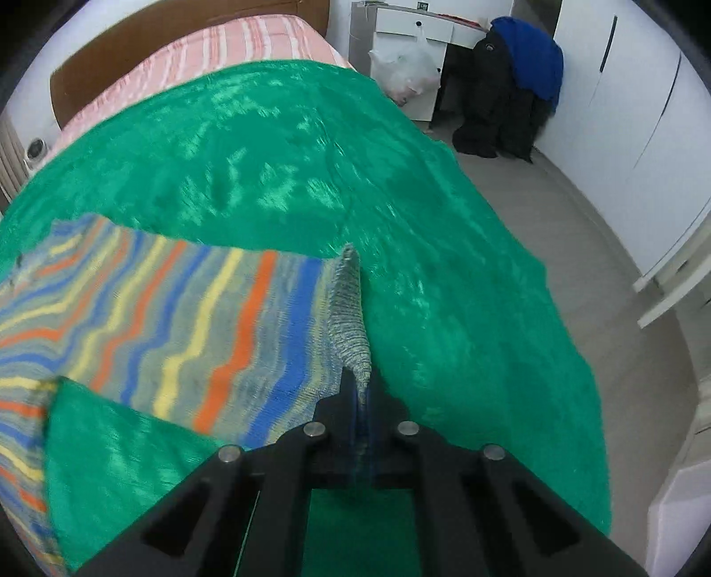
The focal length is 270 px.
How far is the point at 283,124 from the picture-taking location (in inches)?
10.38

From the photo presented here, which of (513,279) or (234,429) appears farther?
(513,279)

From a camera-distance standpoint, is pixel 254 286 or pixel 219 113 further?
pixel 219 113

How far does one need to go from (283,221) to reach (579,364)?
268 millimetres

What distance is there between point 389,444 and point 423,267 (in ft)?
0.398

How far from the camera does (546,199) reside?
4.074ft

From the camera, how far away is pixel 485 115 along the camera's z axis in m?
1.141

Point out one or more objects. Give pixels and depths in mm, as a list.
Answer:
- blanket (444, 275): 169 mm

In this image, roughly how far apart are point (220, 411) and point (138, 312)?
0.093 metres

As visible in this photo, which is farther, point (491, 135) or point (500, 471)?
point (491, 135)

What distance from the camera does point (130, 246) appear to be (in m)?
0.167

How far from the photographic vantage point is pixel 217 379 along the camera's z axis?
123 mm

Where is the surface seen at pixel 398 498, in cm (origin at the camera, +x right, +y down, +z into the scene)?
(1.9, 9.1, 10.4)

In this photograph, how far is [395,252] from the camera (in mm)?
173

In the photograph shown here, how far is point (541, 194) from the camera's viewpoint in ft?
4.134

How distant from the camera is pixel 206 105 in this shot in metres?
0.334

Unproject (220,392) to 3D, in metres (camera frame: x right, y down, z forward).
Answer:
(-0.069, 0.044, 0.120)

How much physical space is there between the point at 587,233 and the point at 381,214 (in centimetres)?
167.8
